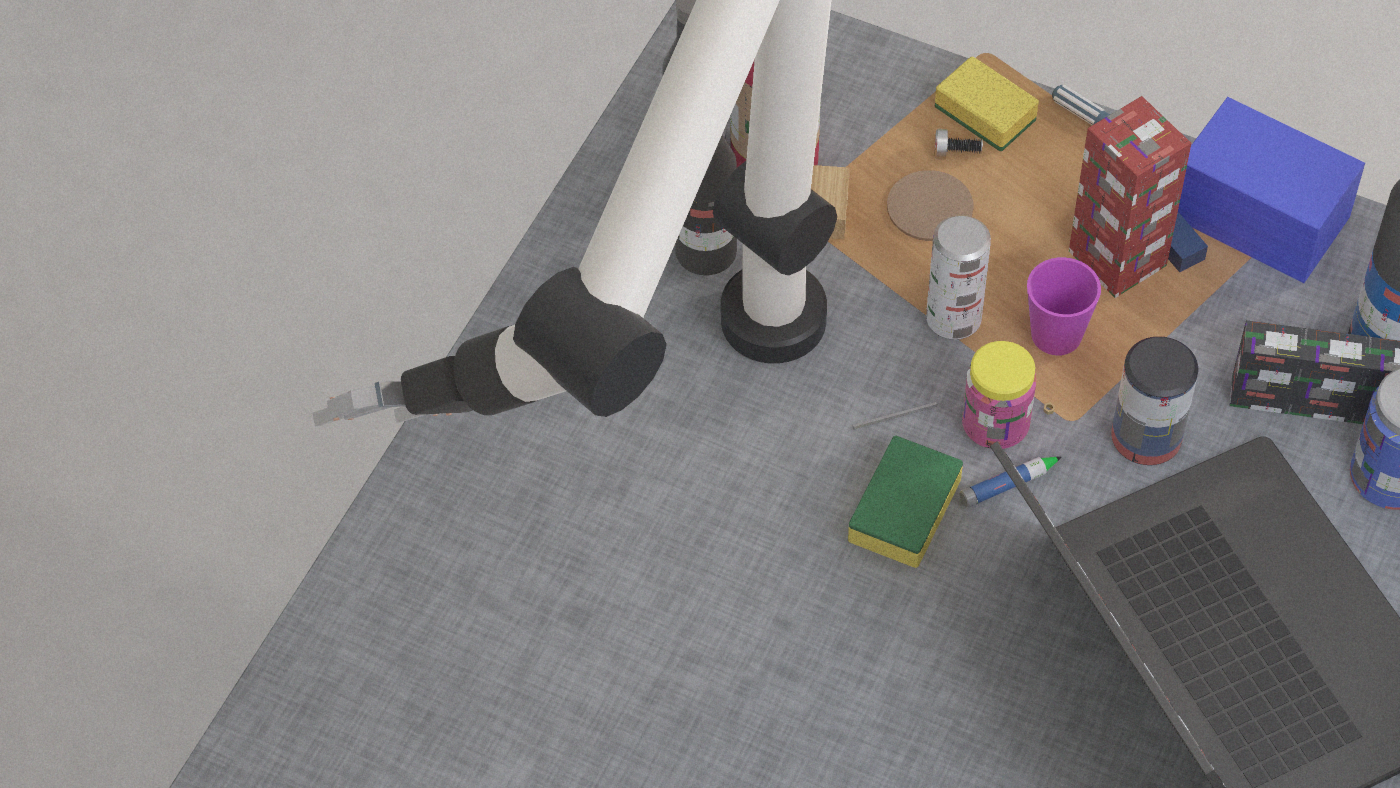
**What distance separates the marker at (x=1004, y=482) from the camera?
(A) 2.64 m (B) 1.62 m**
A

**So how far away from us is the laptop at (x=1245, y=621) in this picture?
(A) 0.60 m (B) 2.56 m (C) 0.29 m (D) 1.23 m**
B

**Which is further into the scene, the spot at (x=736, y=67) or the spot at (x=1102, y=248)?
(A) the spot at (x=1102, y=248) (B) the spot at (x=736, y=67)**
A

